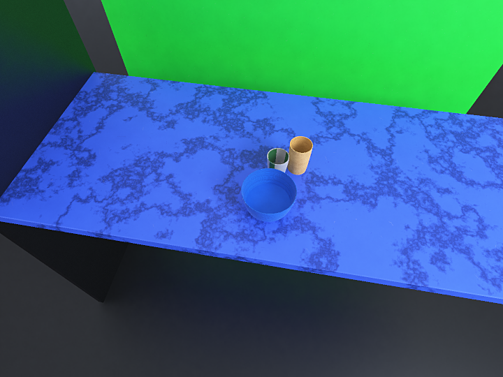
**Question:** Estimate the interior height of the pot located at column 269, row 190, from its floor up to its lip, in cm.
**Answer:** 5.0

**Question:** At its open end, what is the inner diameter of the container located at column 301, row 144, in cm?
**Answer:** 5.3

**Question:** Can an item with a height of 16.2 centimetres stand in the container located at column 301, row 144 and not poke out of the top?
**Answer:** No.

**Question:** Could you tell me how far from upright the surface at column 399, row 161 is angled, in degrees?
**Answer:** 90

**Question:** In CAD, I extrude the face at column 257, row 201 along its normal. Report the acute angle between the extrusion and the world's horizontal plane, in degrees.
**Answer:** 90

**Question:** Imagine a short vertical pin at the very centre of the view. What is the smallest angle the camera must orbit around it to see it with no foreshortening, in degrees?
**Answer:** 55

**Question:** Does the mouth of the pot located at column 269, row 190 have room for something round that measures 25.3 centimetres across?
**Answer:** No.

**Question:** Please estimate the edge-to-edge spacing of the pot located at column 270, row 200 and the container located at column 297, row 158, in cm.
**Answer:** 4.4

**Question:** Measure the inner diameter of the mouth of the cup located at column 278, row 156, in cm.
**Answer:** 5.2

